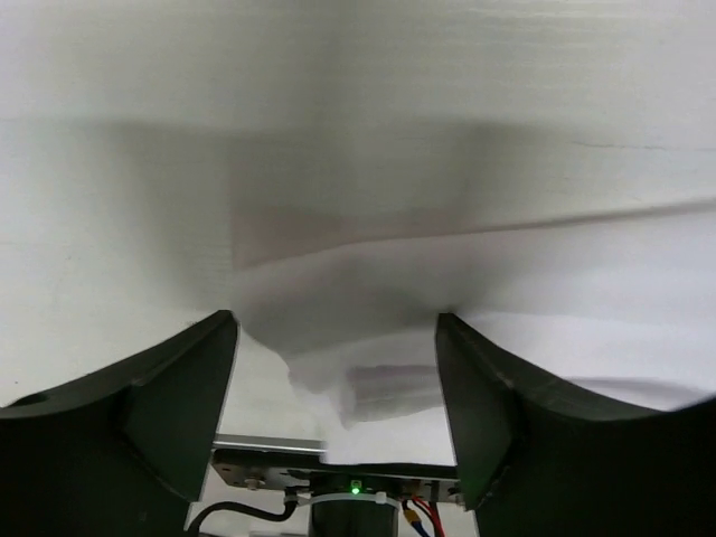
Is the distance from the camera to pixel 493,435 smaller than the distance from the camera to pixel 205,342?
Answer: yes
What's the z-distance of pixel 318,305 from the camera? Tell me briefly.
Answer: Looks like 0.156 metres.
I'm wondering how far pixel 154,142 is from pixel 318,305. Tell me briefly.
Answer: Best guess: 0.076 metres.
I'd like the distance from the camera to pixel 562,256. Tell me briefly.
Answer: 0.127 metres from the camera.
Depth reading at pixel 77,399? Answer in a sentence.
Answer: It's roughly 0.074 metres from the lens.
